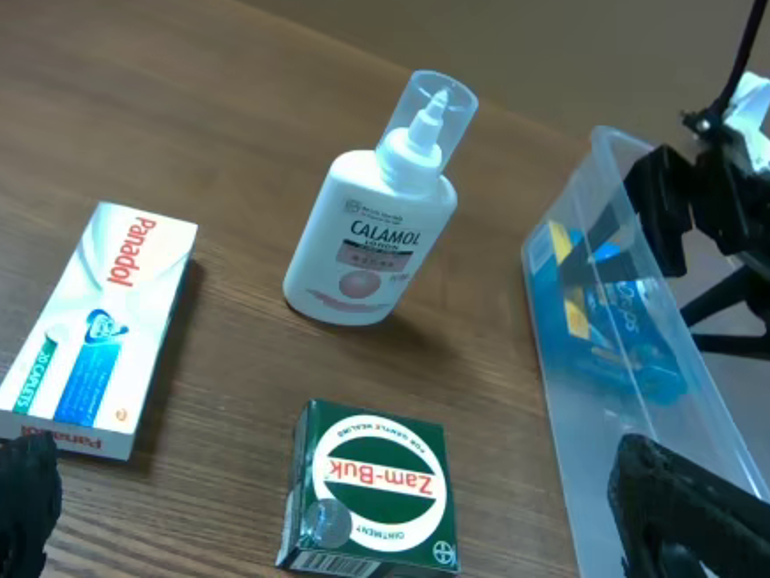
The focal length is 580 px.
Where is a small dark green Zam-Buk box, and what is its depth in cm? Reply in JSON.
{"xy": [369, 506], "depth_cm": 21.9}
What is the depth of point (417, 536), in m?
0.216
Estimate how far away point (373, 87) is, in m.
0.531
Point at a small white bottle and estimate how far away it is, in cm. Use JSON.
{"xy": [382, 212], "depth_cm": 25.4}
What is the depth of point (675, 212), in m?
0.270
